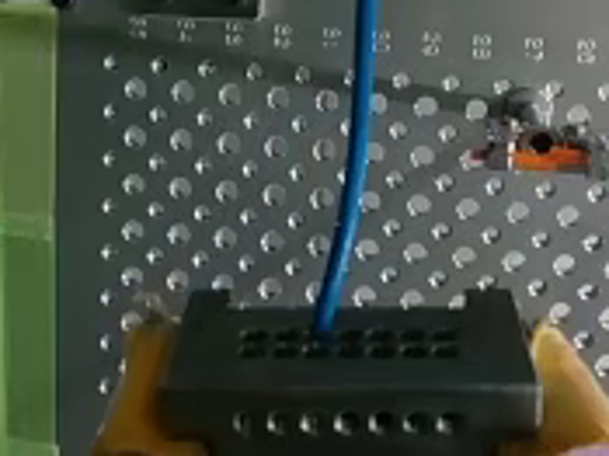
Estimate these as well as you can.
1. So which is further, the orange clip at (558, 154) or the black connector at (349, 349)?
The orange clip
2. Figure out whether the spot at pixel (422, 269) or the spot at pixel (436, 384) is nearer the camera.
The spot at pixel (436, 384)
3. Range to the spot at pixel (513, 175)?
0.415 m
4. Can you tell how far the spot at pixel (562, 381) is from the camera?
0.124 m
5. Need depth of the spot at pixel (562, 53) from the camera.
0.404 m
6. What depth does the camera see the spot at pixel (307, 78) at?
0.422 m
